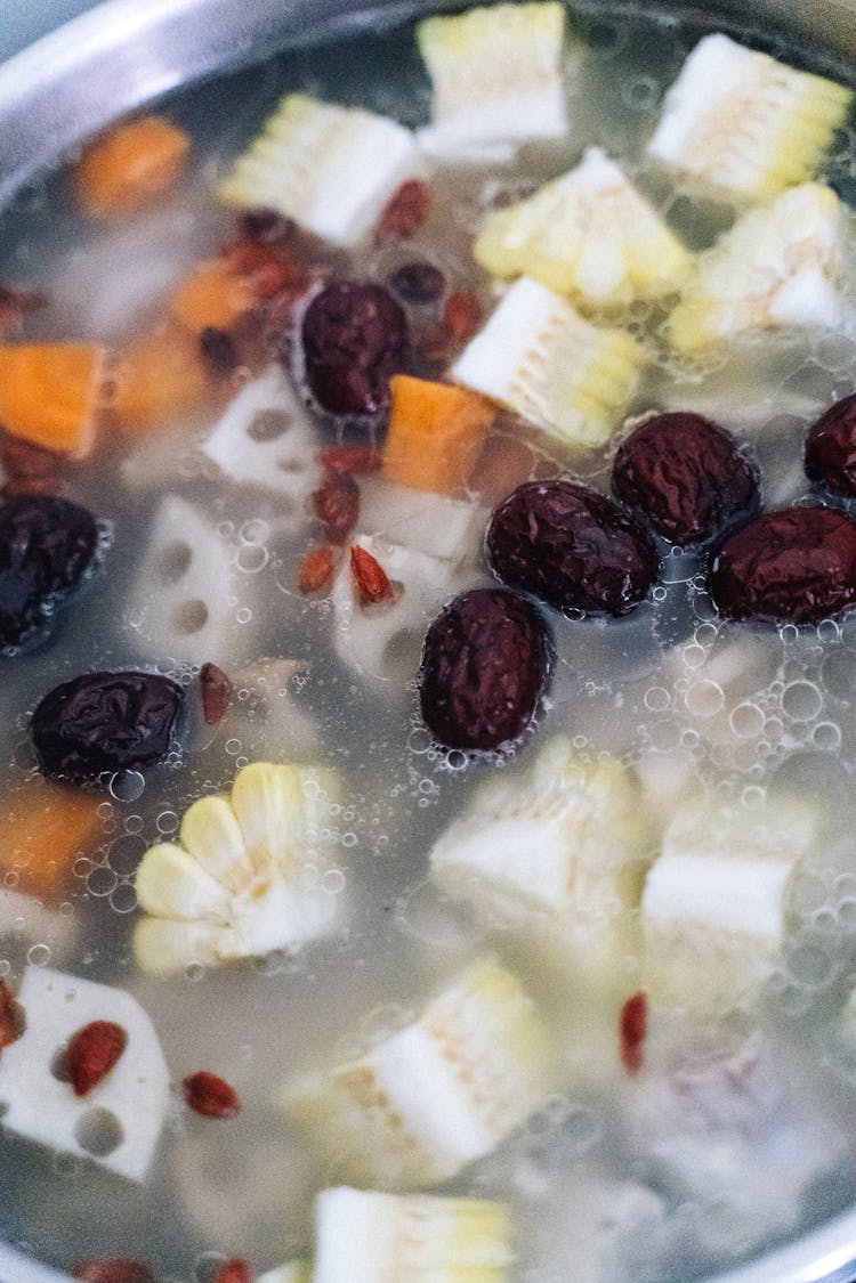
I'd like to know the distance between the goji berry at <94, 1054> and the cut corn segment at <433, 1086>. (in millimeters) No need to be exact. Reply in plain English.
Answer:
It's about 55 millimeters.
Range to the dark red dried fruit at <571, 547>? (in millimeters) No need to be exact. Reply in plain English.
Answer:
I'd estimate 330 millimeters.
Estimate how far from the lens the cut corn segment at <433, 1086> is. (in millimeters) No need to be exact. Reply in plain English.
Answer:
It's about 309 millimeters away.
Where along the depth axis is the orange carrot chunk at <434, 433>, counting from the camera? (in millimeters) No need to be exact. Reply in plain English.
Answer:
Roughly 357 millimeters.
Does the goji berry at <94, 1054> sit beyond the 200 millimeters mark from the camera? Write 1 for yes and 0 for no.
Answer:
1
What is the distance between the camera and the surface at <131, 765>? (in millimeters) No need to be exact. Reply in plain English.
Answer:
It's about 337 millimeters away.
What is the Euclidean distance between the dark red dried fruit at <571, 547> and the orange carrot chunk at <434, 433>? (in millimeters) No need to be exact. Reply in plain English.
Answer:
approx 41 millimeters
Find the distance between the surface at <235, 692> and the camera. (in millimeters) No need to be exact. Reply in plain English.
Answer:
Its depth is about 345 millimeters.
